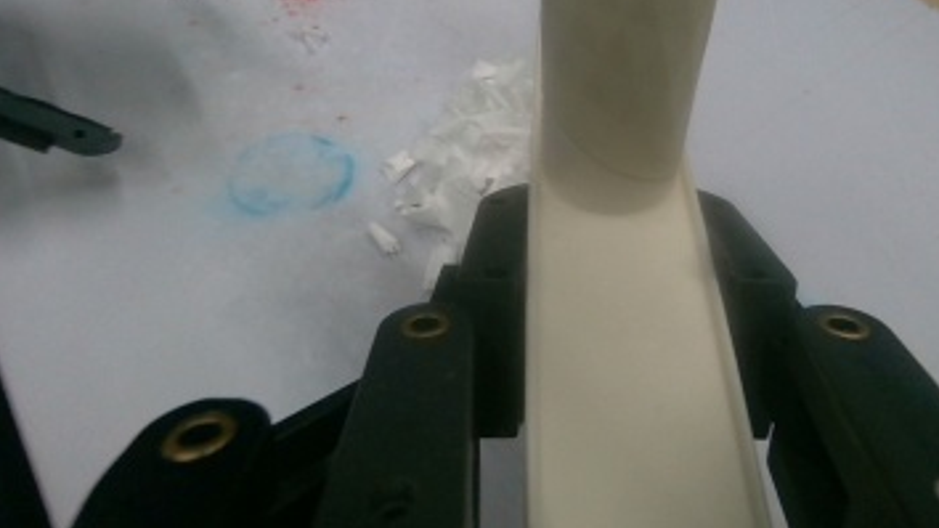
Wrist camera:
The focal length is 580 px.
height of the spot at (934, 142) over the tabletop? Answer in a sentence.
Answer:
Relative to the tabletop, the height of the spot at (934, 142) is 0.000 m.
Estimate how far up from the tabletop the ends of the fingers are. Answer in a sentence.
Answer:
To bring its tips level with the tabletop, the hand must descend 0.094 m.
